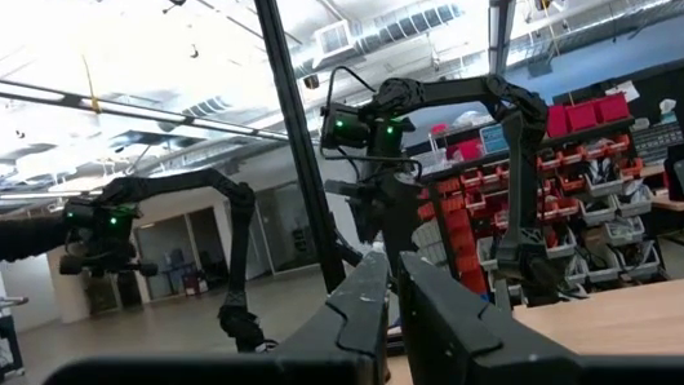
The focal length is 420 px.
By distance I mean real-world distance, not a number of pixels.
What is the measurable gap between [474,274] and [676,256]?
200.5cm

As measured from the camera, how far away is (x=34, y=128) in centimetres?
414.1

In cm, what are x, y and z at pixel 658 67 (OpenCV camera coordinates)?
(355.0, -139.5, 461.6)

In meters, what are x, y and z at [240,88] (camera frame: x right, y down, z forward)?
(-1.051, -1.079, 4.389)

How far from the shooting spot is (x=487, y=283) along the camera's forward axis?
2.70 m

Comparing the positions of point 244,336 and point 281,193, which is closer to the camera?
point 244,336

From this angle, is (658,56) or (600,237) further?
(658,56)

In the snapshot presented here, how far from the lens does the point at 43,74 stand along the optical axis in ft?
10.90

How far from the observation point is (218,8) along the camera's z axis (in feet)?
10.66

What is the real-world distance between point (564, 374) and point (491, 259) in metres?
2.49

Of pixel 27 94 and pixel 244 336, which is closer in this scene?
pixel 244 336

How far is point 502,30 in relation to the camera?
4221 millimetres

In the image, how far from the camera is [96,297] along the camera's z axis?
4859 mm

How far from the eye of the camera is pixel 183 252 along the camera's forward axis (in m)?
4.72

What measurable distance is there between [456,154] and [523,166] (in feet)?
6.28

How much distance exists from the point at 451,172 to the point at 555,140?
68.2cm

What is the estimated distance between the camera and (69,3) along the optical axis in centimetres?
277.8

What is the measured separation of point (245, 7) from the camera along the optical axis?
3.35 metres

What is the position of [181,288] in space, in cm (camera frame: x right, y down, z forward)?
(-180.4, 108.2, 472.2)

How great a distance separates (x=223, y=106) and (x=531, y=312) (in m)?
4.57

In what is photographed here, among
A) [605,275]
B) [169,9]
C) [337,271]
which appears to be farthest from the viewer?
[169,9]

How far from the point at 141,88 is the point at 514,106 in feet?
12.79

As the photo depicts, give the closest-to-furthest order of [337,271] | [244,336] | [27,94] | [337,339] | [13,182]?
[337,339], [337,271], [244,336], [27,94], [13,182]
